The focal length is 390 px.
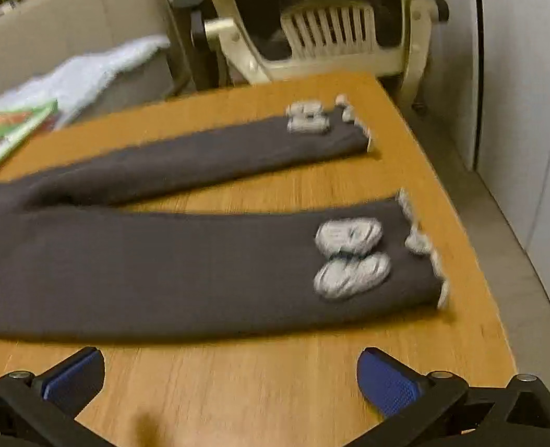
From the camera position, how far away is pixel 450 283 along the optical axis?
179 mm

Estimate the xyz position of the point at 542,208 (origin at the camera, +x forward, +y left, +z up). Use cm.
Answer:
(77.5, -63.8, 5.2)

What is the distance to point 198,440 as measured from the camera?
135 mm

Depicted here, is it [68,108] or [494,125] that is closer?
[68,108]

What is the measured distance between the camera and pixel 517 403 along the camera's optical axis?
73mm

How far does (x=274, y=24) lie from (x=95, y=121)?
48.7cm

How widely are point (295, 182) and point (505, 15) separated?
0.910m

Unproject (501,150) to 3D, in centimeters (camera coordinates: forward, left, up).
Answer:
(95.0, -63.1, 21.2)

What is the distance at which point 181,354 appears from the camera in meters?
0.170

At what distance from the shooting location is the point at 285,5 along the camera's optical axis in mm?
741

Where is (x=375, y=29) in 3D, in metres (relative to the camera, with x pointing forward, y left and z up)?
(0.756, -0.225, 0.420)

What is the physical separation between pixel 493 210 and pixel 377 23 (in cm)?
61.4

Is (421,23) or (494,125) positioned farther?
(494,125)

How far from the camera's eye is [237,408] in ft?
0.474

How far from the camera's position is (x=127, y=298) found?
0.630ft

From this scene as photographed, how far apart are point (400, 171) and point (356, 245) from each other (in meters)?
0.092

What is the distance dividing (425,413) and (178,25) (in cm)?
149.5

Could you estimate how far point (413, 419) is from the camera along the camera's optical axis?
0.067 meters

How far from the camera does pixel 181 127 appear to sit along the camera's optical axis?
379 millimetres

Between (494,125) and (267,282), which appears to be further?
(494,125)

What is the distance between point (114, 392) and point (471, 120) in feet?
4.010

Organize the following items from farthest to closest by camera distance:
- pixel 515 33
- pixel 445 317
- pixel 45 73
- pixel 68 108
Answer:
pixel 45 73 → pixel 515 33 → pixel 68 108 → pixel 445 317

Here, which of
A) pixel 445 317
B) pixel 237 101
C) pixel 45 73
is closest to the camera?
pixel 445 317
